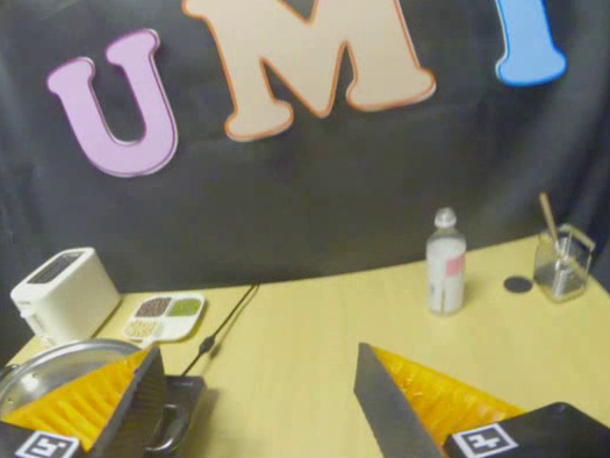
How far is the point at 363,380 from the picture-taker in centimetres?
14.8

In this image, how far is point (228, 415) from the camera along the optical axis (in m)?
0.469

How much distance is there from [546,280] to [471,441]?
23.49 inches

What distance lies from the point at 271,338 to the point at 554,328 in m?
0.478

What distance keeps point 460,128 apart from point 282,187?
345 millimetres

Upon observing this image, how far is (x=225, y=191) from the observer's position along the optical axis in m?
0.678

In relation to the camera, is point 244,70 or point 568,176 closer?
point 244,70

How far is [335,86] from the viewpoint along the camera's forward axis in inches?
22.55

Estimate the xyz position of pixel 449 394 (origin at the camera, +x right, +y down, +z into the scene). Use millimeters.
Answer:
(50, 64, 109)

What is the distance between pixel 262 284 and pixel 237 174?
0.916 feet

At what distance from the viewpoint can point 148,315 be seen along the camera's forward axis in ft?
2.308

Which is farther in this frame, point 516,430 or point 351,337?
point 351,337

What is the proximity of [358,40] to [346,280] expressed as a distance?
51.1 centimetres

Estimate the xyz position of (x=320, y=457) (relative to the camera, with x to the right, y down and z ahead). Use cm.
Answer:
(2.9, 32.0, 38.1)

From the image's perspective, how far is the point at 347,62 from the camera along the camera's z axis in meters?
0.550

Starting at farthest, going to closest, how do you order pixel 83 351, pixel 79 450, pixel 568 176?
pixel 568 176
pixel 83 351
pixel 79 450

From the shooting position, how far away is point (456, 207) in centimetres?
67.8

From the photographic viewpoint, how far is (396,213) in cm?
68.7

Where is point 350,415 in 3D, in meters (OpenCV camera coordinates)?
(0.068, 0.283, 0.441)

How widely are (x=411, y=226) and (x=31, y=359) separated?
71.1 centimetres

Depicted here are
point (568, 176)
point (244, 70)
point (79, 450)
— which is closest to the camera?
point (79, 450)

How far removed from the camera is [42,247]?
768mm

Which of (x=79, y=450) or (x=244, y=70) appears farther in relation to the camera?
(x=244, y=70)
